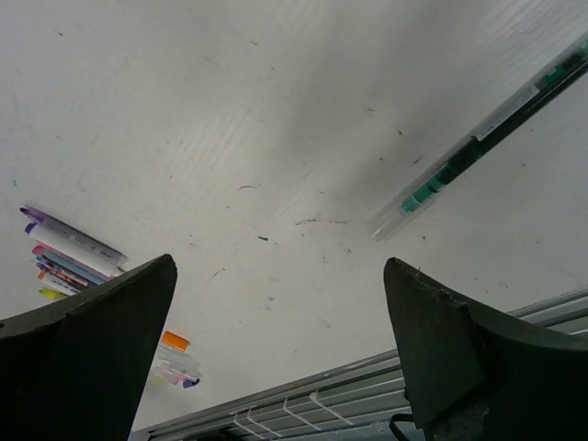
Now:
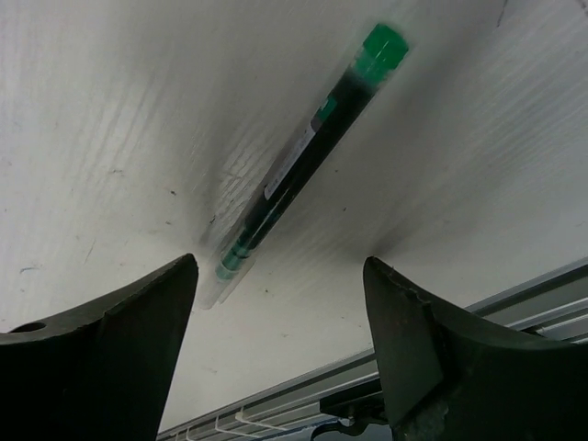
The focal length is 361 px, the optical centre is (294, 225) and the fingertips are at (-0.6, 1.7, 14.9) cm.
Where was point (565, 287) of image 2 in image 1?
out of view
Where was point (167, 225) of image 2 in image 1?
[380, 161]
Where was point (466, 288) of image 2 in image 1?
out of view
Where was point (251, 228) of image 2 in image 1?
[454, 165]
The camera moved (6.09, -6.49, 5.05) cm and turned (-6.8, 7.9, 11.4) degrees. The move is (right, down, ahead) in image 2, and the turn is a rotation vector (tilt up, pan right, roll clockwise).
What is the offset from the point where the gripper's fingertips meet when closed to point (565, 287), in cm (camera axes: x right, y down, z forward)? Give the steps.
Match in image 1: out of view, so can't triangulate
Depth by eye ≈ 16.8 cm
Right of the camera ≈ 12.8 cm
Down from the camera ≈ 2.9 cm
Offset = (right, down, depth) - fingertips = (12.8, 2.9, 16.8) - (-0.6, 1.7, 14.9) = (13.4, 1.2, 1.9) cm
Would closing now pinch that exact spot? no
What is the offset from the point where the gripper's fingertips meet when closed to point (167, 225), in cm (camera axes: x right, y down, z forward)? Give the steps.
Match in image 1: (380, 161)
Lens distortion: small
Without the rotation = (380, 161) rotated by (6.8, -7.9, -11.4) degrees = (312, 107)
Parallax in x = 312 - 167 = 145 px
Pixels from centre = 312 - 294 = 18 px
Depth = (focal length × move right - pixels from centre × move ahead) / parallax = (361 × 6.09 - 18 × 5.05) / 145 = (2198.49 - 90.9) / 145 = 2107.59 / 145 = 14.5 cm
Right of the camera = (x - centre x) × depth / focal length = (167 - 294) × 14.5 / 361 = -5.1 cm
Down from the camera = (y - centre y) × depth / focal length = (225 - 225) × 14.5 / 361 = 0.0 cm
Offset = (right, down, depth) - fingertips = (-5.1, 0.0, 14.5) - (-0.6, 1.7, 14.9) = (-4.5, -1.7, -0.4) cm
Would closing now pinch that exact spot? maybe
